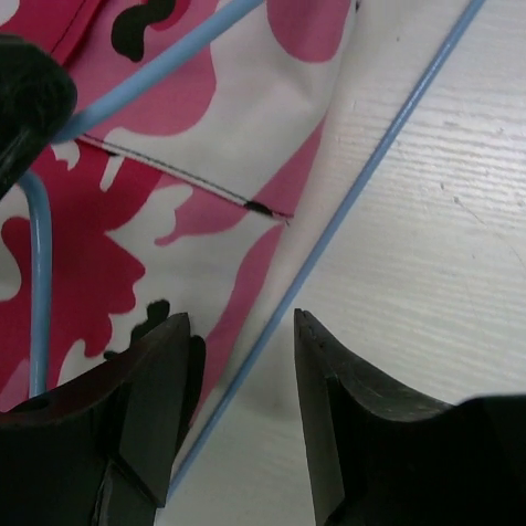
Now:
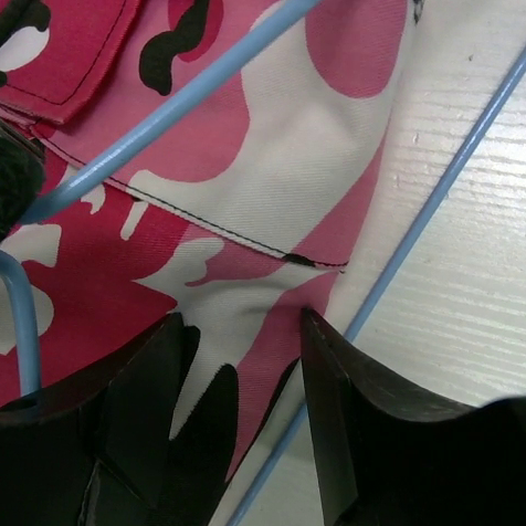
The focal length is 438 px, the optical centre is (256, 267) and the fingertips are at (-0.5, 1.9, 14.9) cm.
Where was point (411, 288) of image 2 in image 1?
[353, 232]
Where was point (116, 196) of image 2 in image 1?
[91, 152]
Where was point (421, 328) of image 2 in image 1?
[359, 268]
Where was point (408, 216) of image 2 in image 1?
[347, 170]
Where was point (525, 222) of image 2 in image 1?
[440, 175]
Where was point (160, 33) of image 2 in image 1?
[132, 7]
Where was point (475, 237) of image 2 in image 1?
[402, 187]
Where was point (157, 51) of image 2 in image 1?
[129, 22]
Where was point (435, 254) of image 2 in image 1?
[371, 202]
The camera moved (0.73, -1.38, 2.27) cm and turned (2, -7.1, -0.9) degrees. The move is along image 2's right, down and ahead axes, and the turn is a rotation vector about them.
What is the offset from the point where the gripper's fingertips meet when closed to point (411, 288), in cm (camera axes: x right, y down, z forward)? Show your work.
Match in image 1: (353, 232)
Lens distortion: small
Without the rotation = (353, 232) rotated by (-2, 7.1, 0.9) degrees = (412, 248)
Shift in y = 248 − 288 = -40 px
Pixels from centre = 248 − 267 = -19 px
Depth = (focal length × move down − pixels from centre × move ahead) ÷ shift = (438 × (-1.38) − (-19) × 2.27) ÷ (-40) = (-604.44 − (-43.13)) ÷ (-40) = -561.31 ÷ (-40) = 14.0 cm
Right of the camera = (x − centre x) × depth ÷ focal length = (411 − 256) × 14.0 ÷ 438 = 5.0 cm
Down from the camera = (y − centre y) × depth ÷ focal length = (288 − 267) × 14.0 ÷ 438 = 0.7 cm
Offset = (right, down, depth) − fingertips = (5.0, 0.7, 14.0) − (-0.5, 1.9, 14.9) = (5.5, -1.2, -0.9) cm
If I closed now, would that point be between the fingertips? no
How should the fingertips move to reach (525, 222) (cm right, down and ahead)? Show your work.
Match in image 1: (440, 175)
Lens distortion: small
Without the rotation = (440, 175) rotated by (-2, 7.1, 0.9) degrees = (508, 189)
Shift in y = 189 − 222 = -33 px
Pixels from centre = 189 − 267 = -78 px
Depth = (focal length × move down − pixels from centre × move ahead) ÷ shift = (438 × (-1.38) − (-78) × 2.27) ÷ (-33) = (-604.44 − (-177.06)) ÷ (-33) = -427.38 ÷ (-33) = 13.0 cm
Right of the camera = (x − centre x) × depth ÷ focal length = (525 − 256) × 13.0 ÷ 438 = 8.0 cm
Down from the camera = (y − centre y) × depth ÷ focal length = (222 − 267) × 13.0 ÷ 438 = -1.3 cm
Offset = (right, down, depth) − fingertips = (8.0, -1.3, 13.0) − (-0.5, 1.9, 14.9) = (8.5, -3.2, -1.9) cm
If I closed now, would that point be between the fingertips? no
